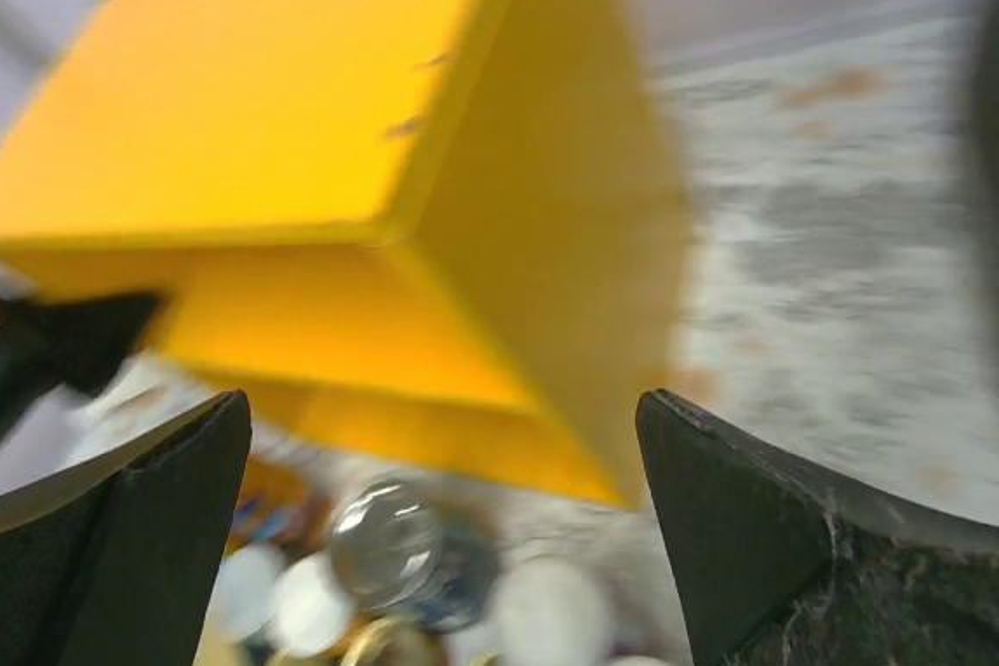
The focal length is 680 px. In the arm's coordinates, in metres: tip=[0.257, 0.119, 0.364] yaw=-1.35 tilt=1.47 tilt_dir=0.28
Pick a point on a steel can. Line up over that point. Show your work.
Steel can: at (387, 541)
Spot straight below the gripper: (722, 639)
Offset right in the picture ≈ -0.177 m
Offset up in the picture ≈ 0.056 m
Picture right, in the arm's axes = (cos(yaw), sin(yaw)) = (cos(-1.35), sin(-1.35)) = (0.219, -0.976)
Picture up, in the arm's axes = (-sin(yaw), cos(yaw)) = (0.976, 0.219)
Move = offset right × picture right + offset up × picture up = -0.177 × (0.219, -0.976) + 0.056 × (0.976, 0.219) = (0.016, 0.185) m
Goal = tip + move = (0.257, 0.119) + (0.016, 0.185) = (0.273, 0.304) m
Length of the move = √(0.016² + 0.185²) = 0.186 m
Lined up before moving (within 0.02 m)? 0.186 ≥ 0.02, so no
